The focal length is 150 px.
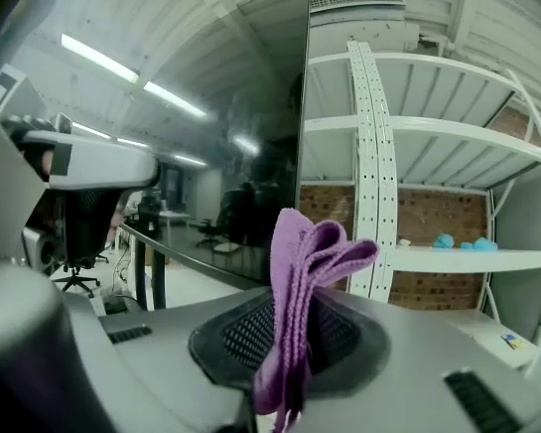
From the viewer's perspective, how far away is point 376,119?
359 millimetres

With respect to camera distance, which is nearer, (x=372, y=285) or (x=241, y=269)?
(x=241, y=269)

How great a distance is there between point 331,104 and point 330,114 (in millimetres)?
96

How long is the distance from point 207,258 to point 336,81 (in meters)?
0.96

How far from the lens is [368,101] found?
0.37 meters

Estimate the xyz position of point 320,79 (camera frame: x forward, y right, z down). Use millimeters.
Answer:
(606, 242, -732)

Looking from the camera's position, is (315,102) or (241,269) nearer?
(241,269)

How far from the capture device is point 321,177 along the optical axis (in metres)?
1.00

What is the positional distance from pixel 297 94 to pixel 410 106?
1050 mm

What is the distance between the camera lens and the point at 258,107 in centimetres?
14.2

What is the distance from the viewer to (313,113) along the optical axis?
2.928 feet

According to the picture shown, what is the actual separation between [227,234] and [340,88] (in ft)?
3.18

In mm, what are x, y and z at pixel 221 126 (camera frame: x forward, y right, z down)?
(165, -61, -108)

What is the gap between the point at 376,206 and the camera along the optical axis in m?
0.35

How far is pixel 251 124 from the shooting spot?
0.472 ft

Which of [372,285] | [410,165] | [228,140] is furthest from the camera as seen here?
[410,165]

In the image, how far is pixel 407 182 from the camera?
74.2cm
